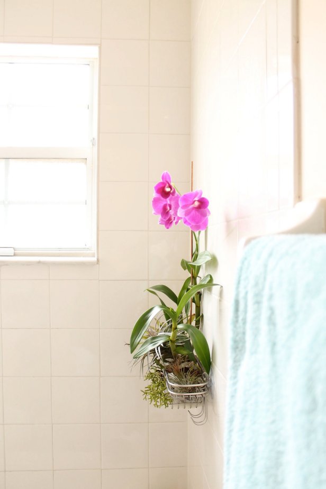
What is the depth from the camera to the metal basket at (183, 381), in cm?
122.6
